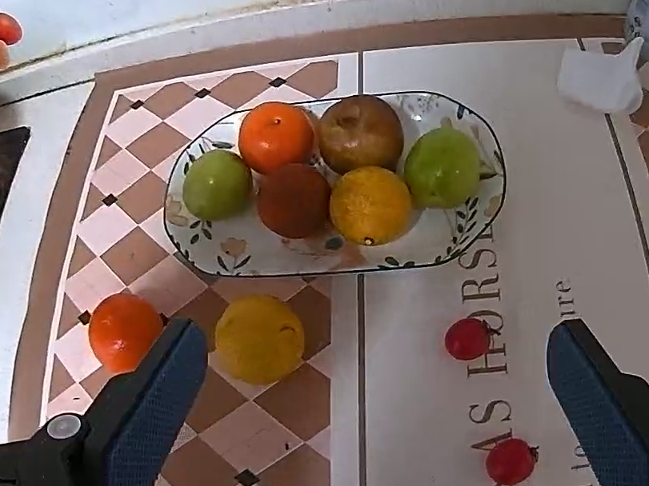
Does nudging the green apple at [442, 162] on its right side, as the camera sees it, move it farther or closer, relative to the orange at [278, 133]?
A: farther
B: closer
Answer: B
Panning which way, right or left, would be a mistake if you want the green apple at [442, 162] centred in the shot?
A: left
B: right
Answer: A
